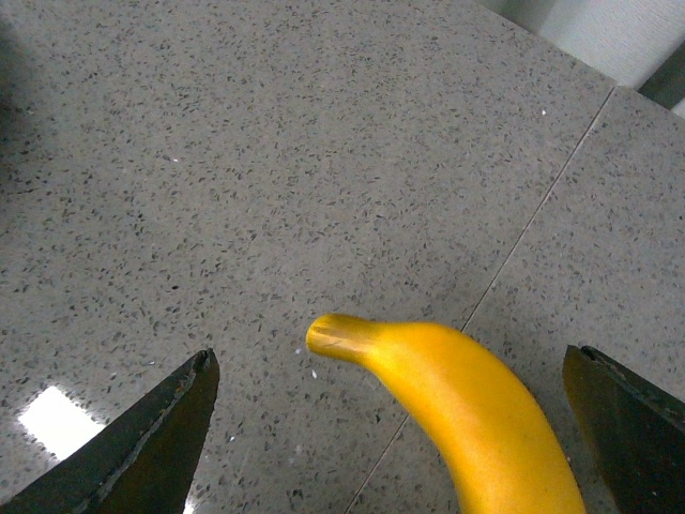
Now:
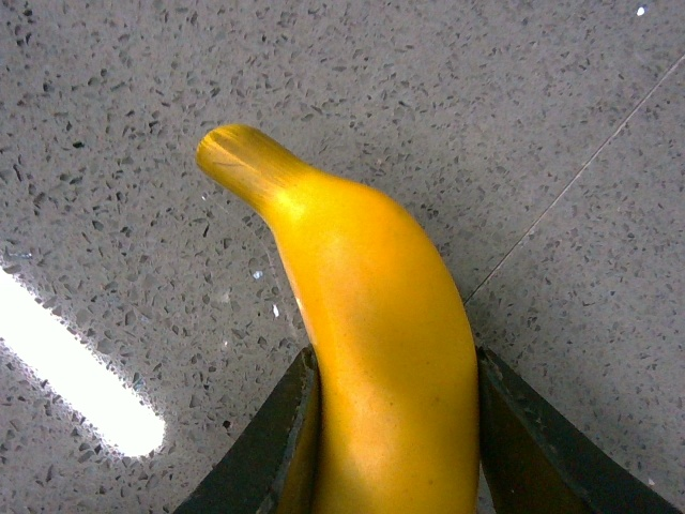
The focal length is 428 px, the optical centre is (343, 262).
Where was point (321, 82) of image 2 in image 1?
[321, 215]
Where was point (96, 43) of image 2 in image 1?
[179, 223]
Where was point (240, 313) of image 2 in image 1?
[290, 378]
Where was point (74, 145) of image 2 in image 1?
[172, 287]
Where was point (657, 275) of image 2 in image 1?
[603, 298]
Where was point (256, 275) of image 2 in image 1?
[297, 351]
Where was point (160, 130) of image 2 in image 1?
[223, 268]
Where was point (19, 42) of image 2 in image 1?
[137, 233]
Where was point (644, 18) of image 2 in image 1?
[544, 118]
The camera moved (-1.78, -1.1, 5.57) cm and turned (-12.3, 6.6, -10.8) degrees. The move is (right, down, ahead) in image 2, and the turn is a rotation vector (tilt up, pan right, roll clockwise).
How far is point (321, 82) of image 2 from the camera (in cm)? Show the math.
In image 1: (321, 215)
Lens distortion: small
With the camera's turn undone = (321, 215) rotated by (12.3, -6.6, 10.8) degrees = (288, 109)
Parallax in x = 288 − 321 = -33 px
Pixels from centre = 288 − 343 = -55 px
Depth = (focal length × move right − pixels from centre × move ahead) ÷ parallax = (428 × (-1.78) − (-55) × 5.57) ÷ (-33) = (-761.84 − (-306.35)) ÷ (-33) = -455.49 ÷ (-33) = 13.8 cm
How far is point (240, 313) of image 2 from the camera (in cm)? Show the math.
In image 1: (290, 378)
Lens distortion: small
With the camera's turn undone = (290, 378) rotated by (12.3, -6.6, 10.8) degrees = (229, 269)
Parallax in y = 269 − 313 = -44 px
Pixels from centre = 269 − 262 = 7 px
Depth = (focal length × move down − pixels from centre × move ahead) ÷ parallax = (428 × (-1.1) − 7 × 5.57) ÷ (-44) = (-470.8 − 38.99) ÷ (-44) = -509.79 ÷ (-44) = 11.6 cm
